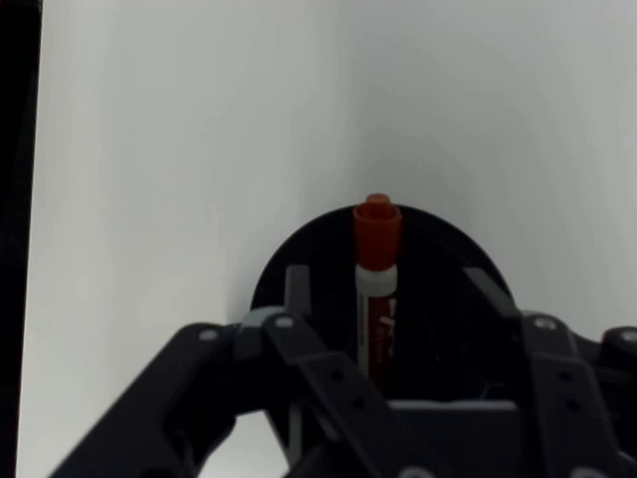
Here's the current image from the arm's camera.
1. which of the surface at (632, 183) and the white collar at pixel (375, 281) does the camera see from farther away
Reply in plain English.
Farther: the surface at (632, 183)
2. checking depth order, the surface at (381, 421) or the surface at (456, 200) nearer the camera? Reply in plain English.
It's the surface at (381, 421).
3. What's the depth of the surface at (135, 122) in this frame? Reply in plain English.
Roughly 31.9 centimeters.
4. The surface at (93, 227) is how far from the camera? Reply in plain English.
Estimated at 29.7 centimeters.
